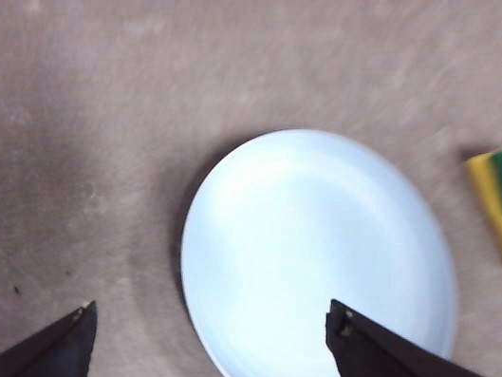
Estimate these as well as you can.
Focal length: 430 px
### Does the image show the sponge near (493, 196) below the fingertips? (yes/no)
no

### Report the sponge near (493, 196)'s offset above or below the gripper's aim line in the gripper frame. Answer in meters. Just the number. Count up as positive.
-0.031

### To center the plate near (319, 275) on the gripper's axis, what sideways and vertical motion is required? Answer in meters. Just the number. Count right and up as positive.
0.075, -0.065

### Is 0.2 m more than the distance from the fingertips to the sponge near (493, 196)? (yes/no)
no

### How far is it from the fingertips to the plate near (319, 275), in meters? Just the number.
0.185

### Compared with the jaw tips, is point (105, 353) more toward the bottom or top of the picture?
bottom

